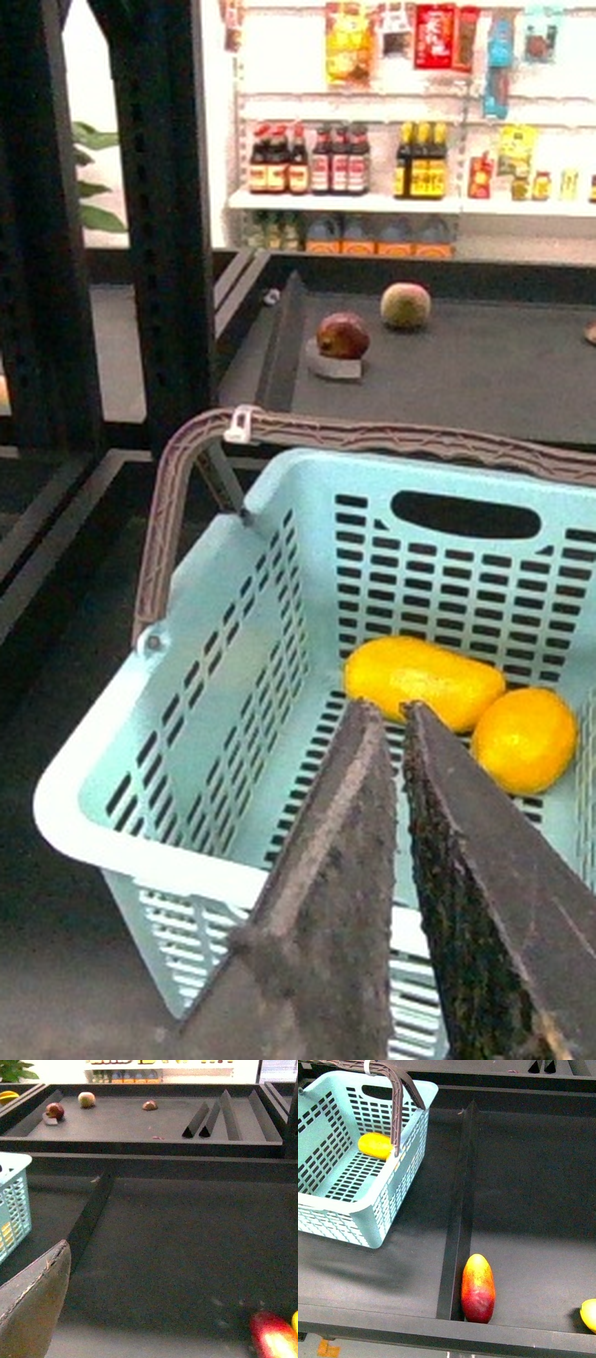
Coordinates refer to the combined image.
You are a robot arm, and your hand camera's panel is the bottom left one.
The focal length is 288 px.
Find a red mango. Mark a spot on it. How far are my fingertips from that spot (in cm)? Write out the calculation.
Where the fingertips would meet: at (186, 1253), depth ~ 10.0 cm
Red mango: at (272, 1333), depth ~ 42.8 cm
Forward = object depth - fingertip depth = 42.8 - 10.0 = 32.8 cm
Right of the fingertips ~ 15.5 cm
Down from the fingertips ~ 19.6 cm
Total distance = sqrt(forward**2 + right**2 + down**2) = sqrt(32.8**2 + 15.5**2 + 19.6**2) = 41.2 cm
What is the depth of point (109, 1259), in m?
0.619
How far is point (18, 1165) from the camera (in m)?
0.581
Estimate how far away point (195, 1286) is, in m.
0.561
